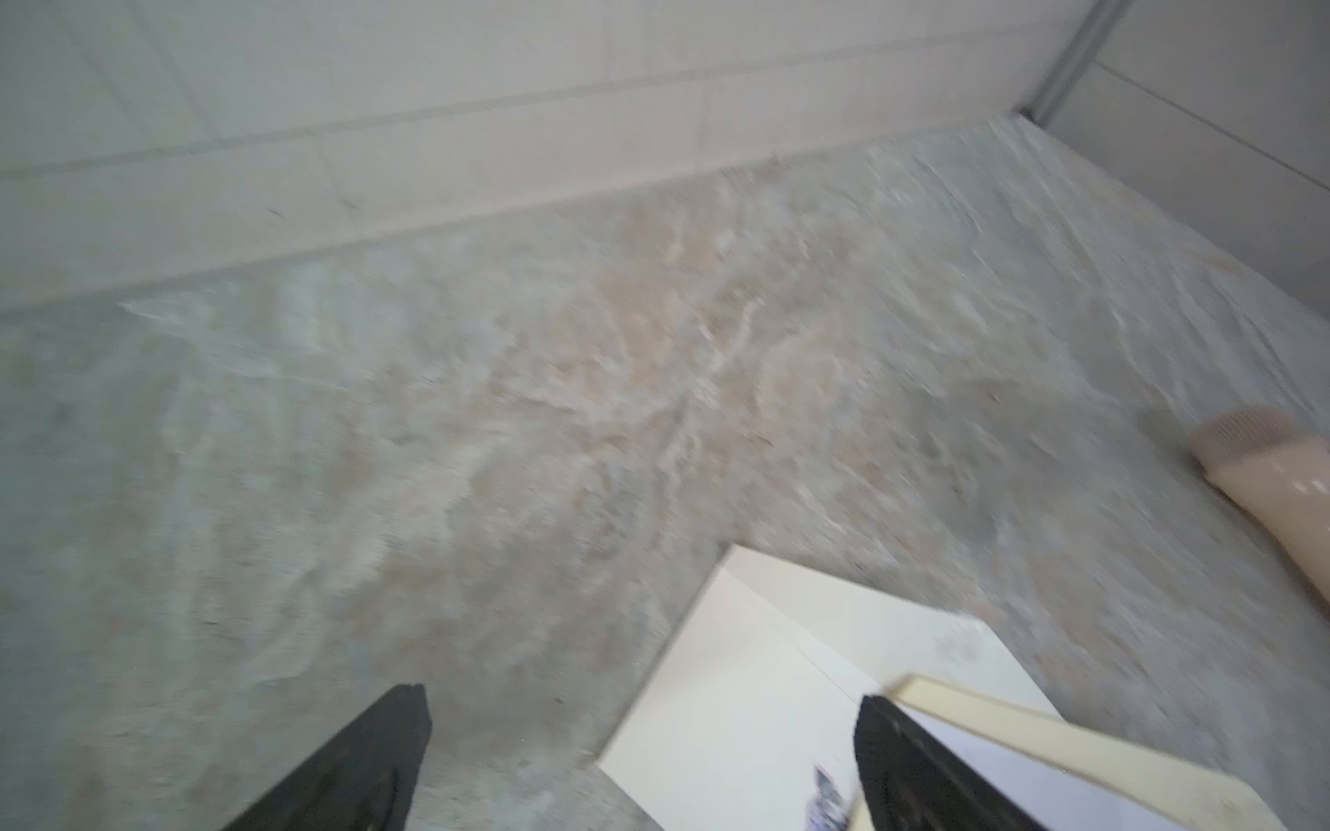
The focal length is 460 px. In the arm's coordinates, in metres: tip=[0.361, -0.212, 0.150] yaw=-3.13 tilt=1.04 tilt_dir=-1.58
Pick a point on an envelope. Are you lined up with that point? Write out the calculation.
Envelope: at (756, 684)
Where the gripper would land if it went straight down: (623, 744)
Offset right in the picture ≈ 0.066 m
Offset up in the picture ≈ 0.024 m
Picture right, in the arm's axes = (cos(yaw), sin(yaw)) = (cos(-3.13), sin(-3.13)) = (-1.000, -0.012)
Picture up, in the arm's axes = (-sin(yaw), cos(yaw)) = (0.012, -1.000)
Move = offset right · picture right + offset up · picture up = 0.066 · (-1.000, -0.012) + 0.024 · (0.012, -1.000) = (-0.066, -0.025) m
Target = tip + move = (0.361, -0.212) + (-0.066, -0.025) = (0.295, -0.237) m
Distance to move = √((-0.066)² + (-0.025)²) = 0.071 m
Lined up (within 0.02 m)? 0.071 ≥ 0.02, so no
